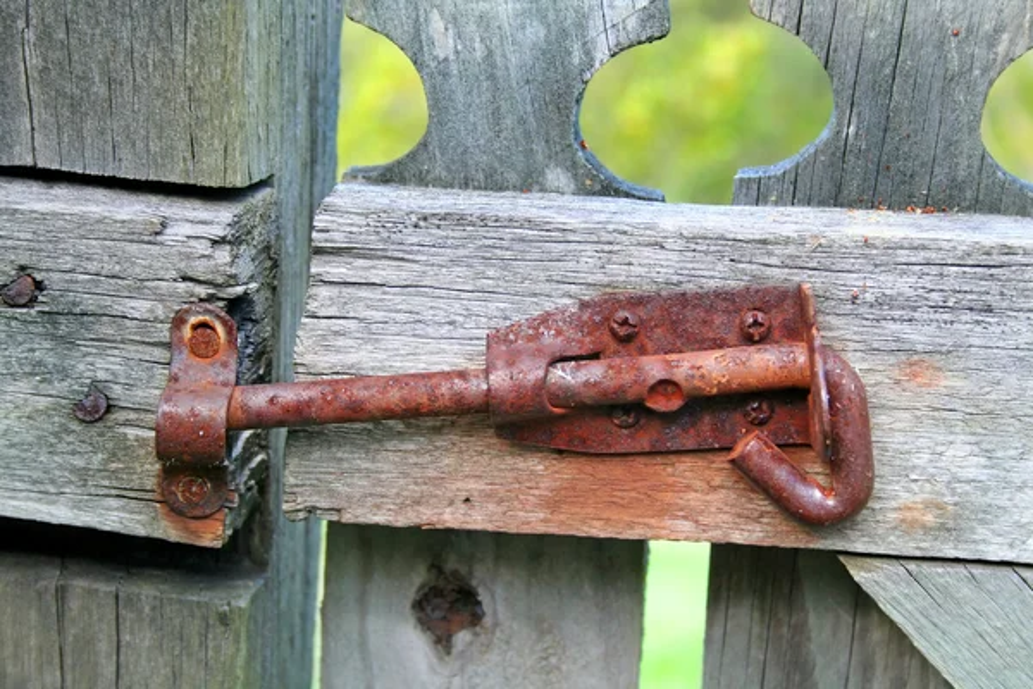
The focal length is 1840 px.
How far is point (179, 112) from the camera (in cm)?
52.0
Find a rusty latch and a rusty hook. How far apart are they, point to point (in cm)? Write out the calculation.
Rusty latch: at (570, 393), depth ≈ 50.8 cm
Rusty hook: at (839, 455), depth ≈ 51.2 cm
Difference in the image plane ≈ 7.7 cm
Depth difference = 51.2 - 50.8 = 0.4 cm
Total distance = √(difference in the image plane² + depth difference²) = √(7.7² + 0.4²) = 7.7 cm
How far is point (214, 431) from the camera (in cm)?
51.1
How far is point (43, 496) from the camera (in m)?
0.54
